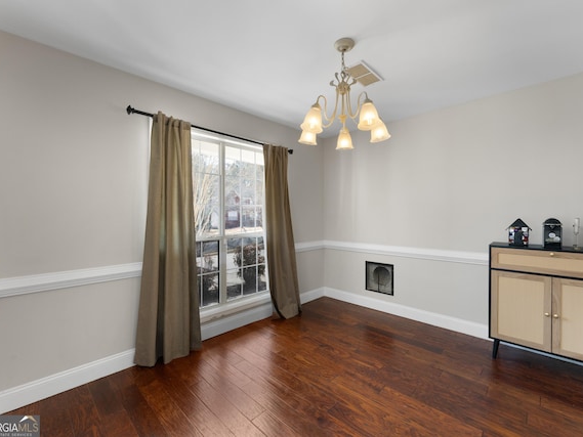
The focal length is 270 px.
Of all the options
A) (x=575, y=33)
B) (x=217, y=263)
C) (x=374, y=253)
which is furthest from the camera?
(x=374, y=253)

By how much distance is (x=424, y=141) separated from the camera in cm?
324

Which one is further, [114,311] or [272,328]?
[272,328]

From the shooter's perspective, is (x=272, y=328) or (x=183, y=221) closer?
(x=183, y=221)

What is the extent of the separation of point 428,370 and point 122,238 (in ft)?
9.51

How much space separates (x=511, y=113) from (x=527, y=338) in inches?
85.2

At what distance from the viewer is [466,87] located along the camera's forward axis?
102 inches

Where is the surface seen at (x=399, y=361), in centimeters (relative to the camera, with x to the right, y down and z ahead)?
(99, 132, 242)

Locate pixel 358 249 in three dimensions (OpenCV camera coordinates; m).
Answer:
(0.99, 0.46, 3.93)

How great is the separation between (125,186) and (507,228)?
3.62 meters

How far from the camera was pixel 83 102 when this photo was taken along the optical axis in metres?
2.23

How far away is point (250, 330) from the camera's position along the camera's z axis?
3161mm

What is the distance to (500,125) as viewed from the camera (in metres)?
2.71

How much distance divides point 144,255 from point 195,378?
113 centimetres

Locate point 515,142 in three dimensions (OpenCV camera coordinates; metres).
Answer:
(2.28, -0.77, 2.63)

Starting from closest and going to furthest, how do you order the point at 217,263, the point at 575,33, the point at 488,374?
the point at 575,33 → the point at 488,374 → the point at 217,263

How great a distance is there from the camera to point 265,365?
7.87 ft

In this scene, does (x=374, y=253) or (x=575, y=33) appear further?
(x=374, y=253)

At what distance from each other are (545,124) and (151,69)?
3.68m

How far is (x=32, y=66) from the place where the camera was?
6.69 ft

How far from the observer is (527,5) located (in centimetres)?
156

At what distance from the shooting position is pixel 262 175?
11.6 feet

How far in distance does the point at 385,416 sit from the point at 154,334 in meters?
1.98
